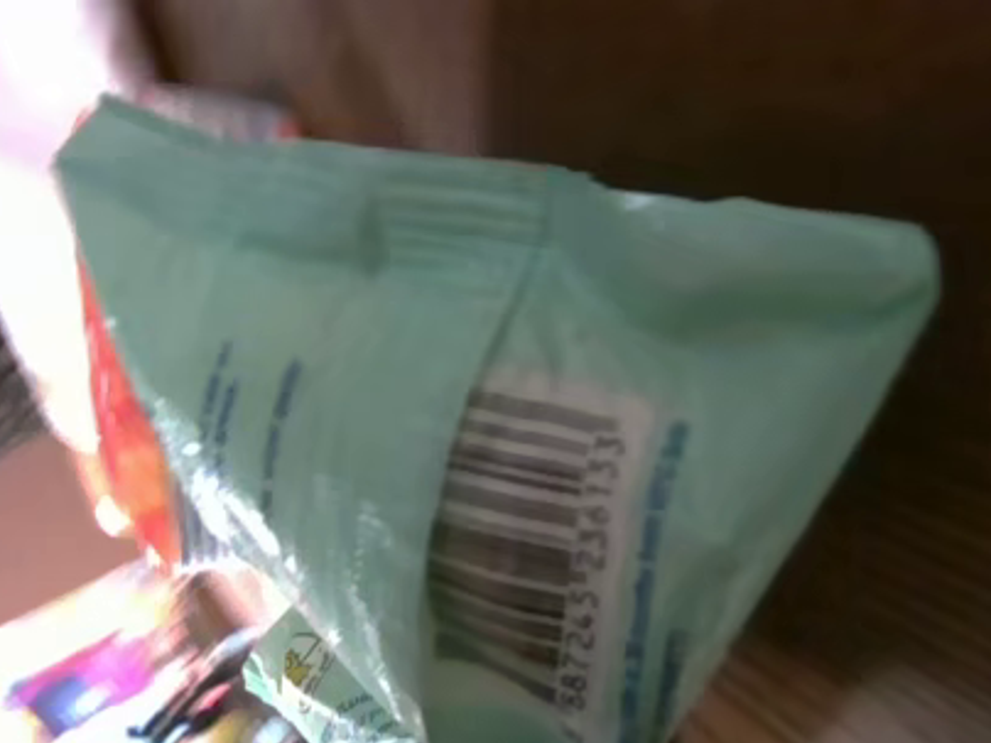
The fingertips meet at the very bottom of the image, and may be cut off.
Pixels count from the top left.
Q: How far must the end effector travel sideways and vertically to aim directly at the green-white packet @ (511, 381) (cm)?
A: left by 0.2 / up by 4.8
